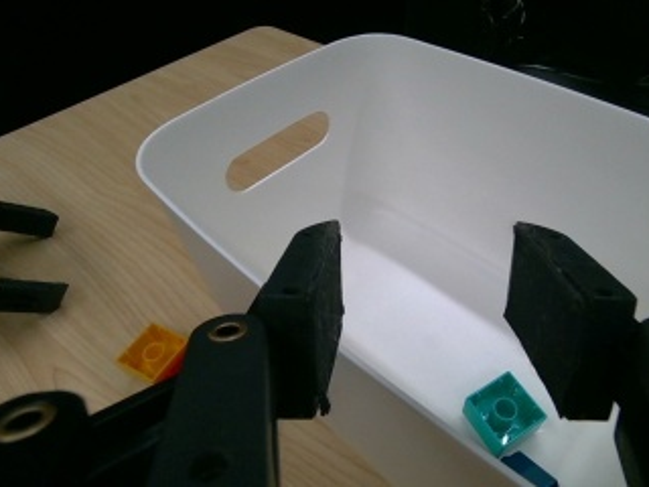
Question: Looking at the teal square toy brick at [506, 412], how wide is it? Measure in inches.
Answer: 1.4 inches

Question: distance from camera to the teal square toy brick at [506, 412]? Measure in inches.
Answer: 9.7 inches

